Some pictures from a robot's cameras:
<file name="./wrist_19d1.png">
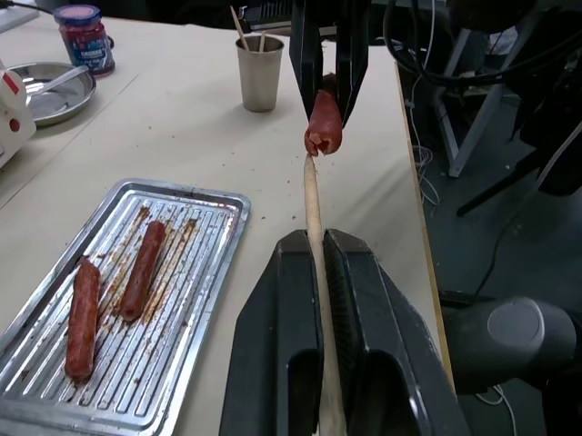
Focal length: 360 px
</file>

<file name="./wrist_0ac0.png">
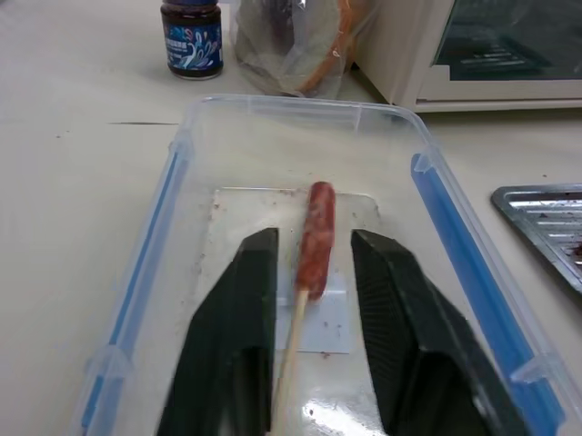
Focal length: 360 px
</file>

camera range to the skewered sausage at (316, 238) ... 0.193 m
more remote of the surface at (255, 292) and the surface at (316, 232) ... the surface at (316, 232)
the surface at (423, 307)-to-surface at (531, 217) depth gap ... 0.173 m
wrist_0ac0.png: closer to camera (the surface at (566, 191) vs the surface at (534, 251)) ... the surface at (534, 251)
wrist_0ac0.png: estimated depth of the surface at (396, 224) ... 0.235 m
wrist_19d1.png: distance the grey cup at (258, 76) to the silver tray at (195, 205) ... 0.213 m
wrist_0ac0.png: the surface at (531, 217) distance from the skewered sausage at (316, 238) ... 0.154 m
